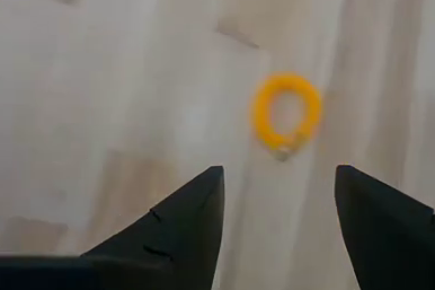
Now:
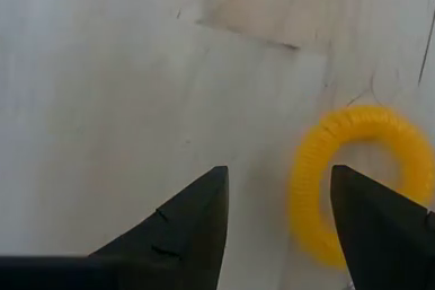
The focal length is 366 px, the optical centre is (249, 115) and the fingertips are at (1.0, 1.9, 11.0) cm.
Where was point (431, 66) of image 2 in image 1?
[321, 54]
